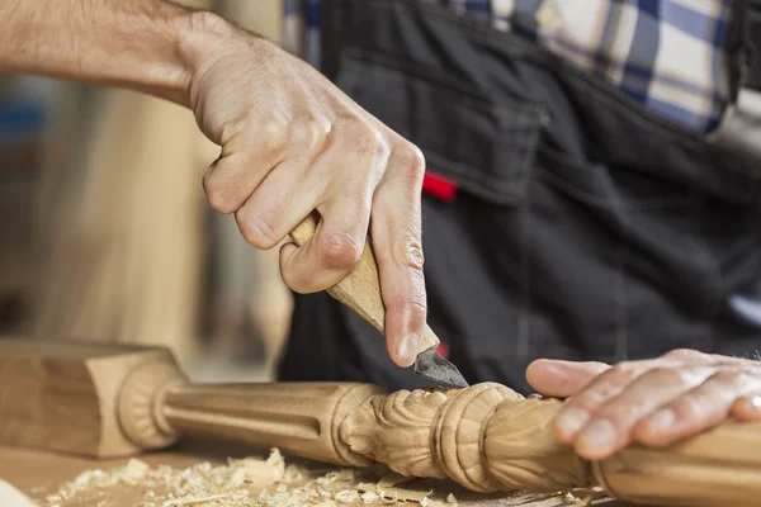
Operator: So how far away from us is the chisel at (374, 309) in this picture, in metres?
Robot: It's roughly 0.625 metres from the lens.
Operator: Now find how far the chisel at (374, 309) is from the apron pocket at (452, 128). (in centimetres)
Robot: About 23.0 centimetres apart.
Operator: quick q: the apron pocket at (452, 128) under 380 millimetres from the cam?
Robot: No.
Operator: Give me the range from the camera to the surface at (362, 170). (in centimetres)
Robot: 62.5 centimetres from the camera.
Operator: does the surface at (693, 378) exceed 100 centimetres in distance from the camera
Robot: No.
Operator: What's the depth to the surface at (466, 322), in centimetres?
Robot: Roughly 83.2 centimetres from the viewpoint.
